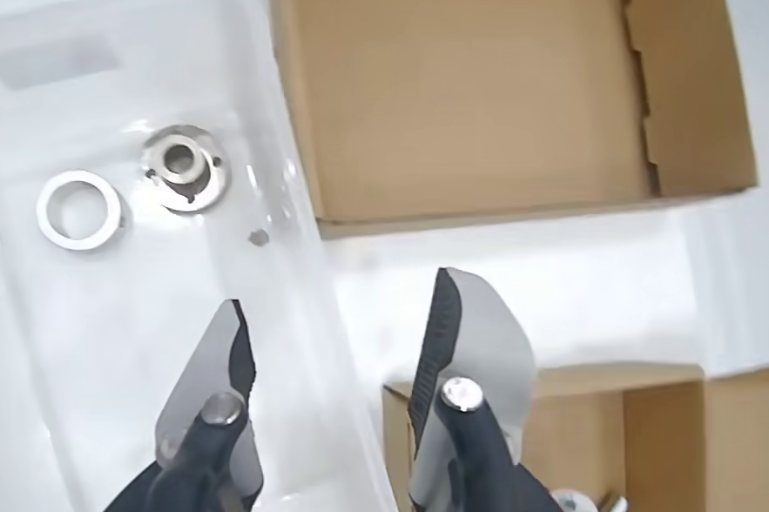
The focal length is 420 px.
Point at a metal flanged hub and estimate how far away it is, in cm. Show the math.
Position in the image: (184, 160)
Opposite edges: (163, 129), (208, 207)
Apparent size = √((208 − 163)² + (207 − 129)²) = 90 px
Physical size ≈ 6.1 cm
Distance from the camera = focal length × physical size ÷ apparent size = 420 × 6.1 ÷ 90 = 28.5 cm
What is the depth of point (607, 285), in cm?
33.5
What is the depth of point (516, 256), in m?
0.320
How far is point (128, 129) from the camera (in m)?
0.272
